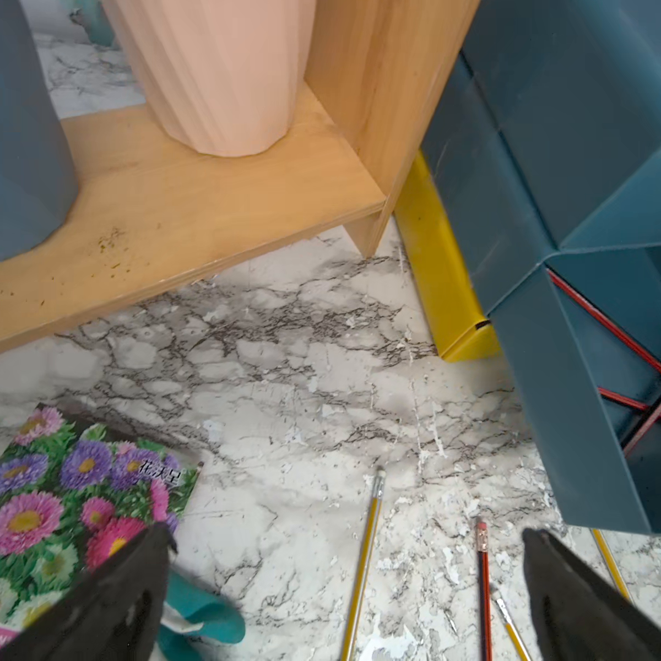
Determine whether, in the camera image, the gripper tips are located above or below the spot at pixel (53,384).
The gripper tips appear below the spot at pixel (53,384) in the camera image.
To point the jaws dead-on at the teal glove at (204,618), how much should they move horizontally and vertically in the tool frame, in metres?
Go 0.081 m left and 0.147 m down.
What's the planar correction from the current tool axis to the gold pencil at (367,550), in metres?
Go 0.017 m right and 0.152 m down.
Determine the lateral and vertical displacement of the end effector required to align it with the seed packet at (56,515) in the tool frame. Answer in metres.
Shift 0.170 m left and 0.099 m down.
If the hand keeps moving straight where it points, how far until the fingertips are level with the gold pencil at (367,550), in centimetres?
10.5 cm forward.
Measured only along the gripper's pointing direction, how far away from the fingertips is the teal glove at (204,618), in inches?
Approx. 2.4 in.
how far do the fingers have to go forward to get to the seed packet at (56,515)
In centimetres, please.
Looks like 8.9 cm.
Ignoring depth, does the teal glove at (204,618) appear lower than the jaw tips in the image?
Yes.
